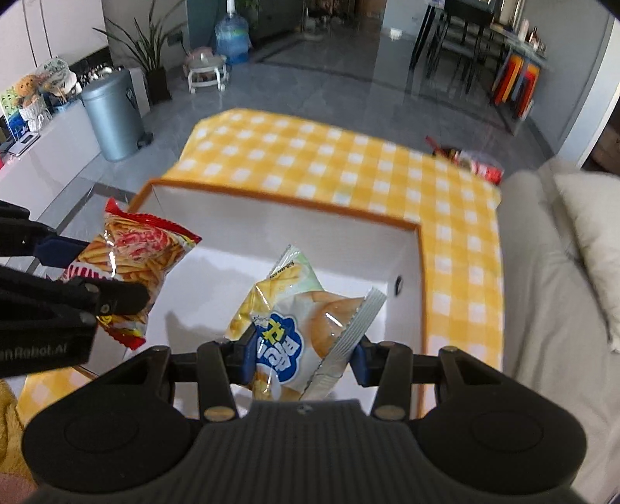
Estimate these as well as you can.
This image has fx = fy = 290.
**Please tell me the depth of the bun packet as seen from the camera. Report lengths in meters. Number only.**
0.12

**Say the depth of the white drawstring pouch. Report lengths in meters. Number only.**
Not visible

